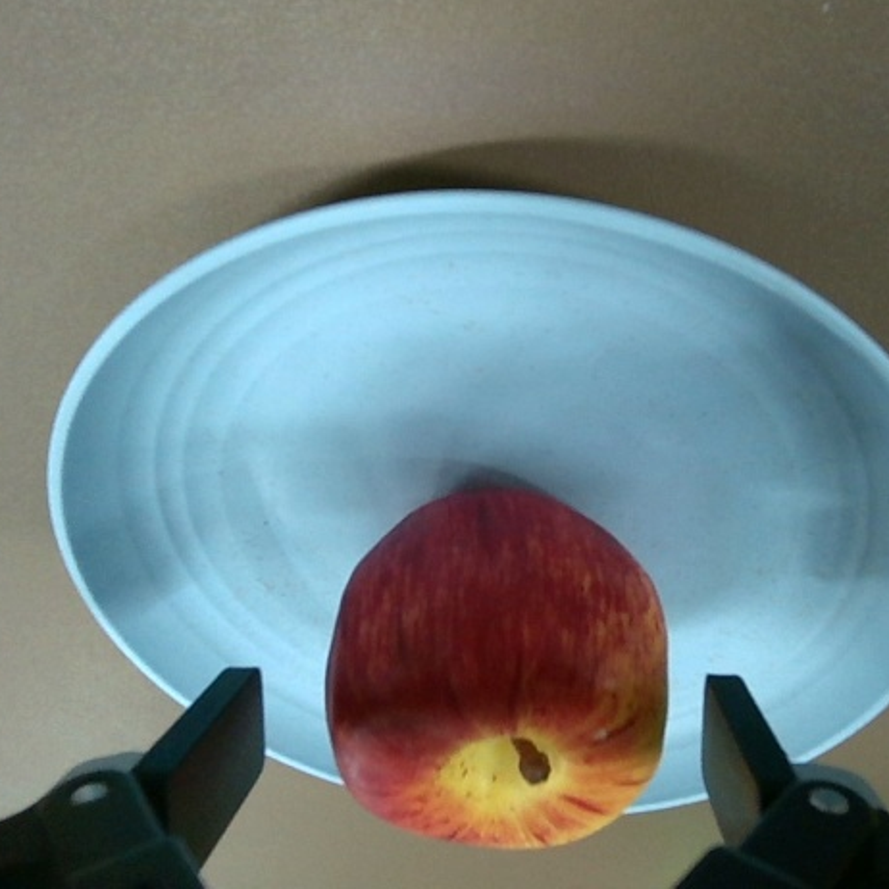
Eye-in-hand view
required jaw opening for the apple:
2.5in
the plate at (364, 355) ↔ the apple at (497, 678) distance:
2.8in
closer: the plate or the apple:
the apple
